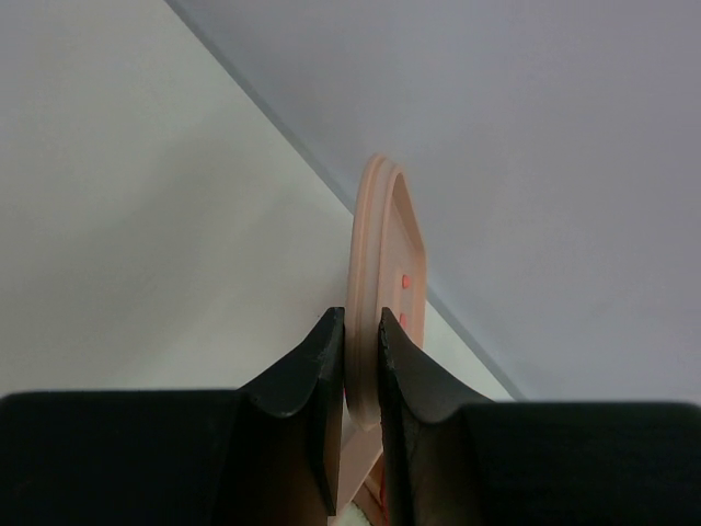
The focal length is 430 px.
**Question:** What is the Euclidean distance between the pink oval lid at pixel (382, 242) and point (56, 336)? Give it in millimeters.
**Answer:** about 163 millimeters

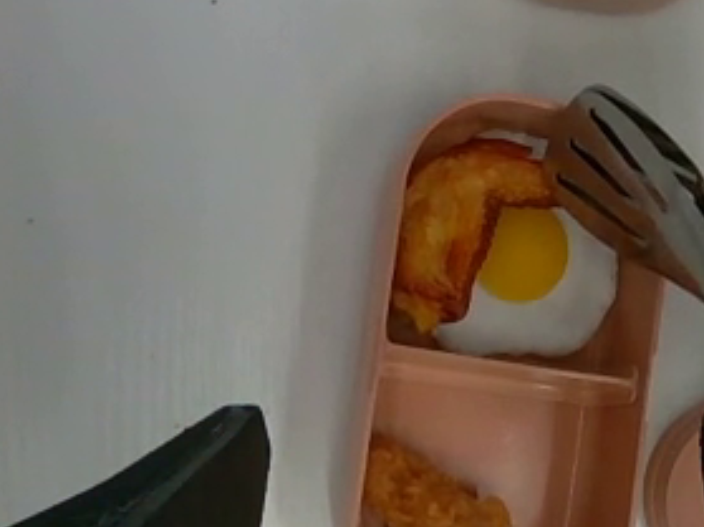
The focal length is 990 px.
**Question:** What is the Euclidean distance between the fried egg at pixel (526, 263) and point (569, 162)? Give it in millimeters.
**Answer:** about 45 millimeters

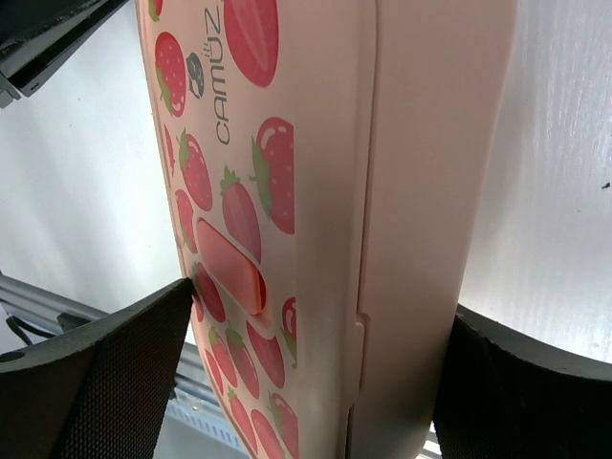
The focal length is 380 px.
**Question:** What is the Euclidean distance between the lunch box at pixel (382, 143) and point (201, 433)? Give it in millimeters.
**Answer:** about 484 millimeters

